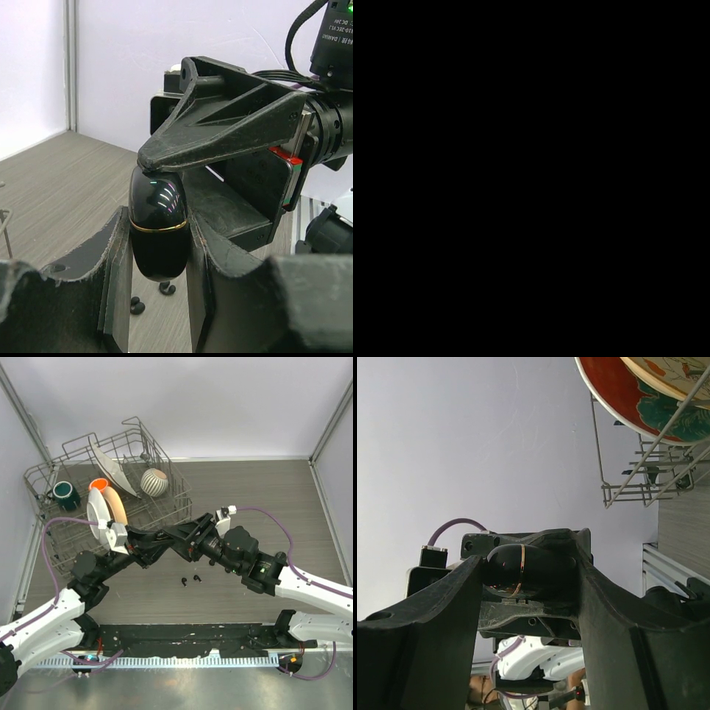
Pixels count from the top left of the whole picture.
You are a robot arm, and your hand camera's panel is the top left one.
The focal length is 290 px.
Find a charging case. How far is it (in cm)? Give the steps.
Location: (158, 221)
Edge pixels: (130, 226), (187, 222)
Span in pixels = sqrt((187 - 130)^2 + (226 - 222)^2) = 57 px
Real span ≈ 2.2 cm
Distance from the camera = focal length * real span / span in pixels = 290 * 2.2 / 57 = 11.2 cm
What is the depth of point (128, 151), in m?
0.86
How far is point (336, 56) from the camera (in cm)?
18.8
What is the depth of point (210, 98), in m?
0.16
